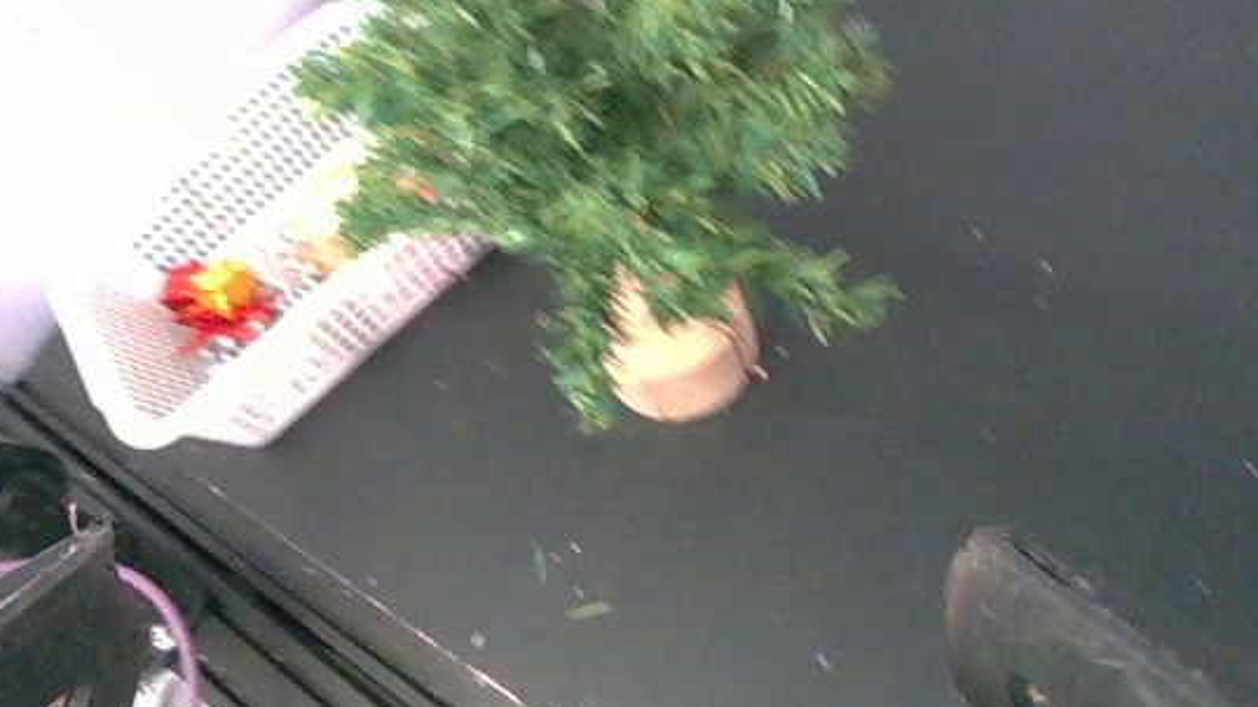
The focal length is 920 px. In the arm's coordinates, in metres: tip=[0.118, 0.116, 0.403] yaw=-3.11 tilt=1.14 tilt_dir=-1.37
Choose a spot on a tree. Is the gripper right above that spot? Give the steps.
Tree: pixel (575, 66)
Going straight down, the gripper lands: below the image
Gap right in the image ≈ -0.030 m
Gap up in the image ≈ 0.218 m
Image right, in the arm's axes = (cos(yaw), sin(yaw)) = (cos(-3.11), sin(-3.11)) = (-1.000, -0.032)
Image up, in the arm's axes = (-sin(yaw), cos(yaw)) = (0.032, -1.000)
Move = gap right × image right + gap up × image up = -0.030 × (-1.000, -0.032) + 0.218 × (0.032, -1.000) = (0.037, -0.217) m
Goal = tip + move = (0.118, 0.116) + (0.037, -0.217) = (0.155, -0.101) m
Length of the move = √(0.037² + (-0.217)²) = 0.220 m
Lined up (within 0.02 m)? 0.220 ≥ 0.02, so no
